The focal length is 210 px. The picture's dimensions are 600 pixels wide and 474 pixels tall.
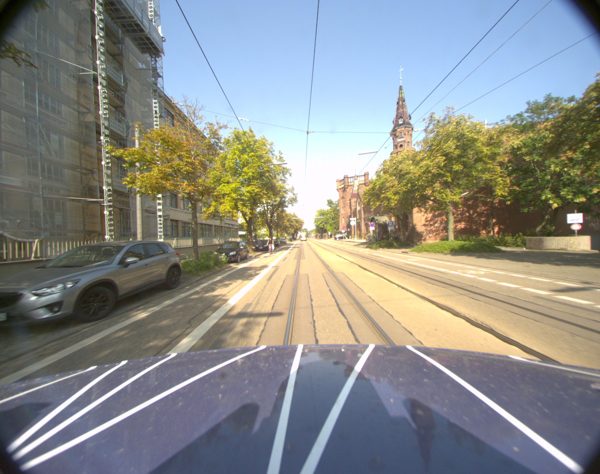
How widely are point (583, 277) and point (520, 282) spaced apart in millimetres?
2277

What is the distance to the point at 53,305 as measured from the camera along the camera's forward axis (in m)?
3.70

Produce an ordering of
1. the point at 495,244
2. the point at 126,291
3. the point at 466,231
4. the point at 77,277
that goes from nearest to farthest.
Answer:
1. the point at 77,277
2. the point at 126,291
3. the point at 495,244
4. the point at 466,231

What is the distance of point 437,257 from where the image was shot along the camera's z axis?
14366 mm

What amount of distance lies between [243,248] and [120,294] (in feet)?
34.9

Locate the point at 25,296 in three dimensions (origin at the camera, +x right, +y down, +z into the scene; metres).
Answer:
(-4.69, 0.96, 3.58)

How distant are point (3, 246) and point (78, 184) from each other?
17.3 feet

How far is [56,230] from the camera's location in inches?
461

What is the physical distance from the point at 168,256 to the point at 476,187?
2658 cm

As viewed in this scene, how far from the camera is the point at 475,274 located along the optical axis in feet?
26.9

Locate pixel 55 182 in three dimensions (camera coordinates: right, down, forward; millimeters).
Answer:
(-13629, -3149, 11671)

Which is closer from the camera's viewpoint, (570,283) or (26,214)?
(570,283)

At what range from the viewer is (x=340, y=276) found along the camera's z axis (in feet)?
27.5

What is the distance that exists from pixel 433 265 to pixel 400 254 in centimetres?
652

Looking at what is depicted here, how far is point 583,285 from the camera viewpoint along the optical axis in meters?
6.20

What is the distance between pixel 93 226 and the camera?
15391 mm

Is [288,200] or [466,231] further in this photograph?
[288,200]

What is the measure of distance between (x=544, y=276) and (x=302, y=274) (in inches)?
347

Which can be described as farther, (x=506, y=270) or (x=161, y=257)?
(x=506, y=270)

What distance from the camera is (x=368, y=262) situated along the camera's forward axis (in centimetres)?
1252

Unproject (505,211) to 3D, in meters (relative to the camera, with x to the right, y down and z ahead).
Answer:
(22.91, -3.16, 23.66)

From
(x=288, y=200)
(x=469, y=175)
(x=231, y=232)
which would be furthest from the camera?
(x=231, y=232)

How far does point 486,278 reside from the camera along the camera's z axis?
7.47 meters
